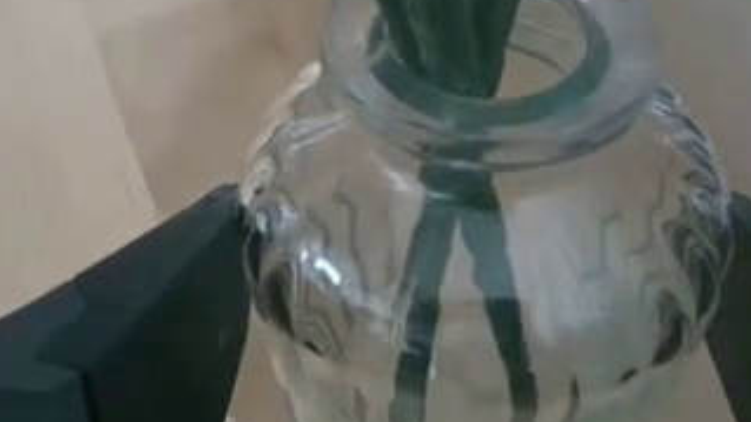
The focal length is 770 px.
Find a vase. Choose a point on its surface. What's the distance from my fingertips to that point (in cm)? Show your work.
Where the fingertips would meet: pixel (461, 233), depth ≈ 10.9 cm
Vase: pixel (490, 246), depth ≈ 8.4 cm
Forward = object depth − fingertip depth = 8.4 − 10.9 = -2.5 cm
Right of the fingertips ≈ 0.1 cm
Down from the fingertips ≈ -0.3 cm
Total distance = √(forward² + right² + down²) = √((-2.5)² + 0.1² + (-0.3)²) = 2.5 cm
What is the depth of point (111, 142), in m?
0.195
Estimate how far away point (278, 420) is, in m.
0.162
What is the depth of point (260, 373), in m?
0.168
